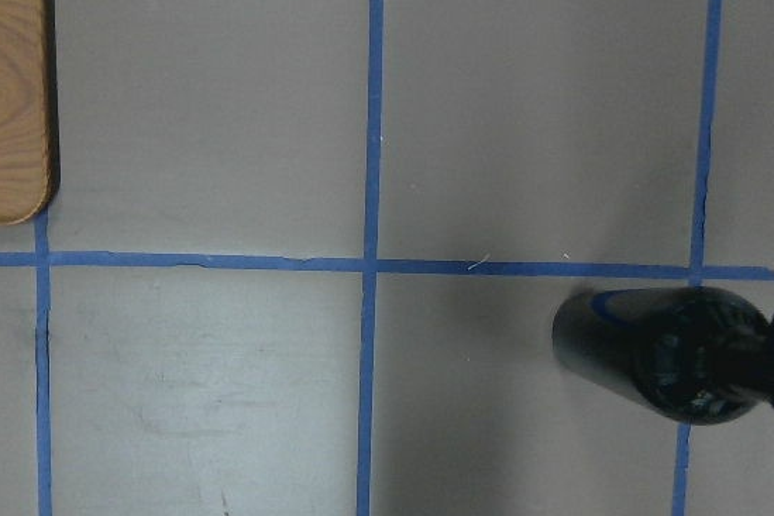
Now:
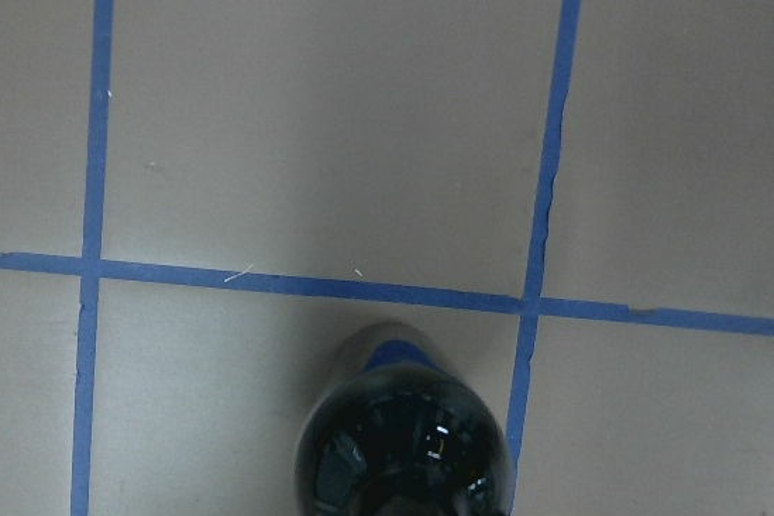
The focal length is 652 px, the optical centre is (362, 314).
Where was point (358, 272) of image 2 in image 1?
[567, 256]
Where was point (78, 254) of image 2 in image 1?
[360, 256]
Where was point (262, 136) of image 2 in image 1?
[492, 161]
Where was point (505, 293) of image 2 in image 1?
[676, 264]
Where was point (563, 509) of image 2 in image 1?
[728, 426]
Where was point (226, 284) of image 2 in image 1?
[469, 271]
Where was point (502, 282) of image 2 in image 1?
[674, 256]
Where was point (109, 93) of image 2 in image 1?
[381, 138]
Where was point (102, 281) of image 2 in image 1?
[378, 274]
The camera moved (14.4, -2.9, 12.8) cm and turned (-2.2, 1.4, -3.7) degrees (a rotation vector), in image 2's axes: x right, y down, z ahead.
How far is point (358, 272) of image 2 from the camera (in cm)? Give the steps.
In image 1: (567, 256)
Lens distortion: small
Without the rotation = (567, 256) rotated by (2.2, -1.4, 3.7) degrees = (554, 244)
Shift in x = 554 − 358 = 196 px
Pixels from centre = 554 − 362 = 192 px
Depth = (focal length × move right − pixels from centre × move ahead) / shift = (652 × 14.4 − 192 × 12.8) / 196 = (9388.8 − 2457.6) / 196 = 6931.2 / 196 = 35.4 cm
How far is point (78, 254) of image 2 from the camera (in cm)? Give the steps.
In image 1: (360, 256)
Lens distortion: small
Without the rotation = (360, 256) rotated by (2.2, -1.4, 3.7) degrees = (349, 230)
Shift in x = 349 − 78 = 271 px
Pixels from centre = 349 − 362 = -13 px
Depth = (focal length × move right − pixels from centre × move ahead) / shift = (652 × 14.4 − (-13) × 12.8) / 271 = (9388.8 − (-166.4)) / 271 = 9555.2 / 271 = 35.3 cm
